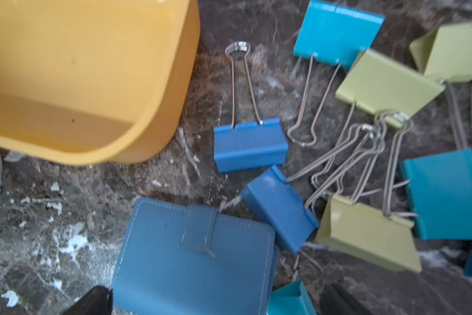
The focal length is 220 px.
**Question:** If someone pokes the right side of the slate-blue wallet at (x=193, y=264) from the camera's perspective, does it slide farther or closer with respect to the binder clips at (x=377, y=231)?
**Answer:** farther

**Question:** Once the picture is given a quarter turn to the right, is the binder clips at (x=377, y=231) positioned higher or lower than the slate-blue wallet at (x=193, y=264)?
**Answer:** lower

